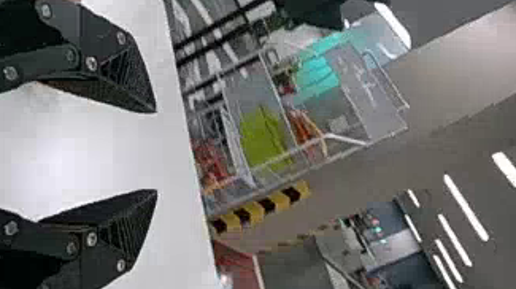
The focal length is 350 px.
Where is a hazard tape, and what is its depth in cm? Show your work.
Location: (246, 216)
Opposite edges: (216, 231), (307, 185)
Size in the image = sqrt((307 - 216)^2 + (231 - 185)^2) = 102 px
Physical size ≈ 74.6 cm
Distance from the camera = focal length * physical size / size in the image = 350 * 74.6 / 102 = 256.0 cm
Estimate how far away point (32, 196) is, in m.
0.322
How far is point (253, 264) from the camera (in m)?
3.099
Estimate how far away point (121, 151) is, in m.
0.487
